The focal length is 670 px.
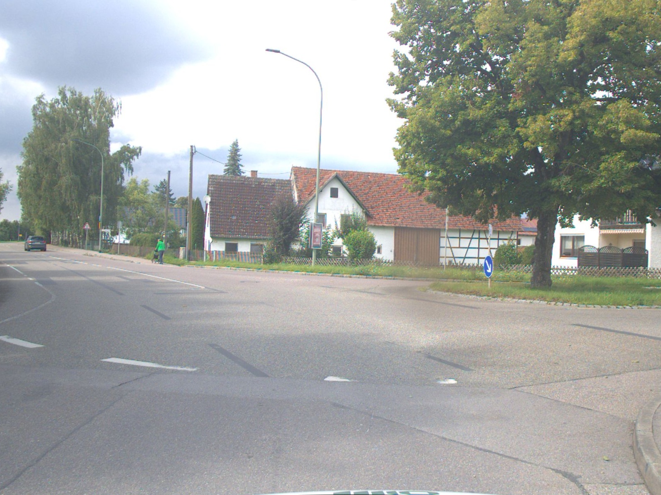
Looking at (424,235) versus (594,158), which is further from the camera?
(424,235)

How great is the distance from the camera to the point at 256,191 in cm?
5852

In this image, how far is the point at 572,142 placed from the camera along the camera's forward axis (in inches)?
905

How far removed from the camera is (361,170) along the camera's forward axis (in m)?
62.5

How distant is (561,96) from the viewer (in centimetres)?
1779

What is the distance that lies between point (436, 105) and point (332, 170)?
43.0 metres

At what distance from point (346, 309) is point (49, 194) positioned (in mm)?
73387

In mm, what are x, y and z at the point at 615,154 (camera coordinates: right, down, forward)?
(7461, -2327, 17226)

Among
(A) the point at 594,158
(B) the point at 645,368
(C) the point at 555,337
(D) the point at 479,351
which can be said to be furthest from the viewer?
(A) the point at 594,158

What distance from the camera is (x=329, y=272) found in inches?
1241

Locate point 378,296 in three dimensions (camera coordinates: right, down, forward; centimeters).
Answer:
(133, 130, 1841)

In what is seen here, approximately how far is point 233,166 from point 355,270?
4773 centimetres

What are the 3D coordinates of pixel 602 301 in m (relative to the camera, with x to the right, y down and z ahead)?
(6.90, 1.30, 16.72)

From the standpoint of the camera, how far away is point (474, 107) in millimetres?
18423

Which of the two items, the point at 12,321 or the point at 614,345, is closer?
the point at 614,345

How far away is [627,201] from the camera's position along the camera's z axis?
20.9 metres

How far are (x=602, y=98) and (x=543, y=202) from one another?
11.1ft

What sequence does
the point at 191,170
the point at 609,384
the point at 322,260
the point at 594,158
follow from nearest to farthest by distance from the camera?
the point at 609,384 < the point at 594,158 < the point at 322,260 < the point at 191,170

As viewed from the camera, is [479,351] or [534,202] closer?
[479,351]

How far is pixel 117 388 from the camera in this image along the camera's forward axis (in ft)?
23.1

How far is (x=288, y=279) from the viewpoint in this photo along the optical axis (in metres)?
26.8

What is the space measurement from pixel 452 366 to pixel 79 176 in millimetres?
78592

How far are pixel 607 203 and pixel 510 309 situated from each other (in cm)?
591
